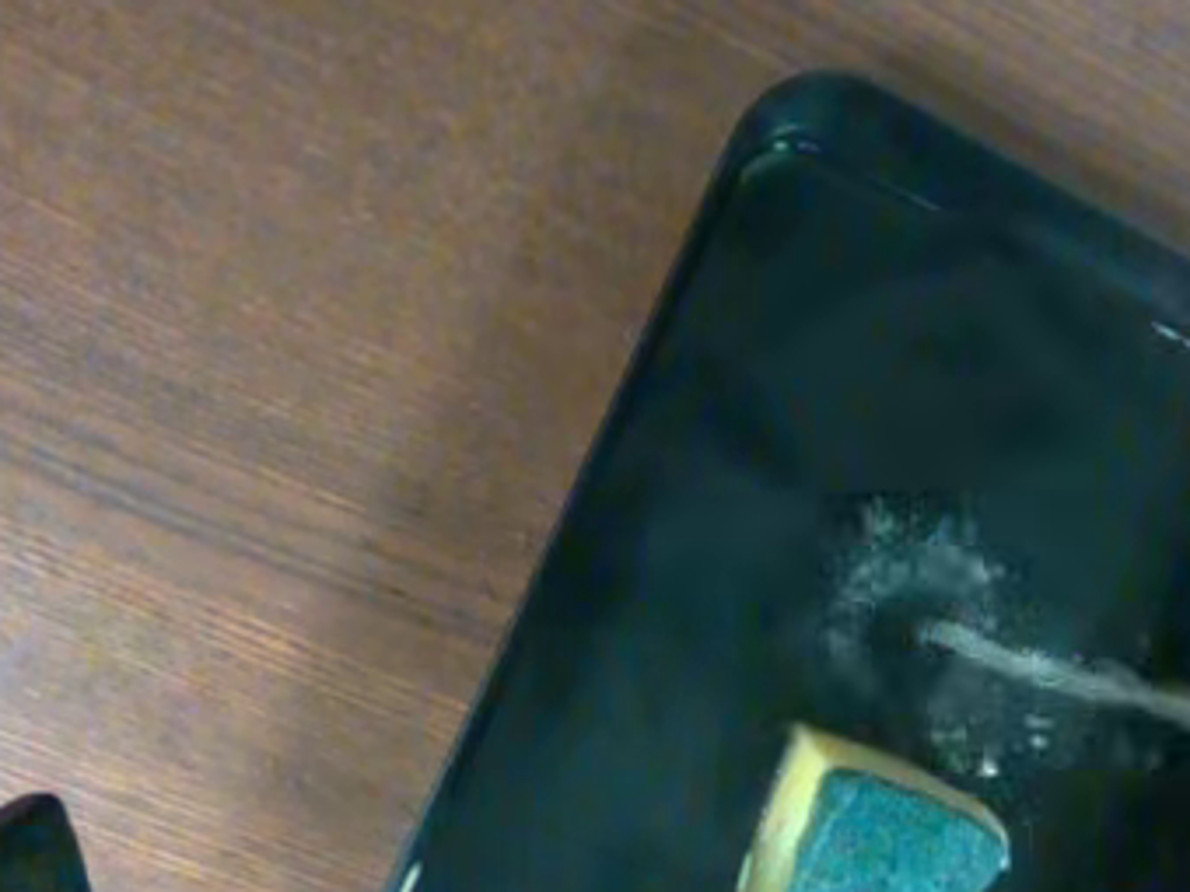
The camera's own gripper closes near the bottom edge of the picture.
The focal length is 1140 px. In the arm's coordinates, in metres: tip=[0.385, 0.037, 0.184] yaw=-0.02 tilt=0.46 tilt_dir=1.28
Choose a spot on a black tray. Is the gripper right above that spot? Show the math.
Black tray: at (971, 414)
Where the gripper would land: (548, 583)
Error right in the image: about 0.110 m
Error up in the image: about 0.041 m
Image right, in the arm's axes = (cos(yaw), sin(yaw)) = (cos(-0.02), sin(-0.02)) = (1.000, -0.020)
Image up, in the arm's axes = (-sin(yaw), cos(yaw)) = (0.020, 1.000)
Move = error right * image right + error up * image up = 0.110 * (1.000, -0.020) + 0.041 * (0.020, 1.000) = (0.111, 0.039) m
New position = tip + move = (0.385, 0.037) + (0.111, 0.039) = (0.496, 0.076) m
Length of the move = sqrt(0.111^2 + 0.039^2) = 0.118 m
Lined up (within 0.02 m)? 0.118 >= 0.02, so no
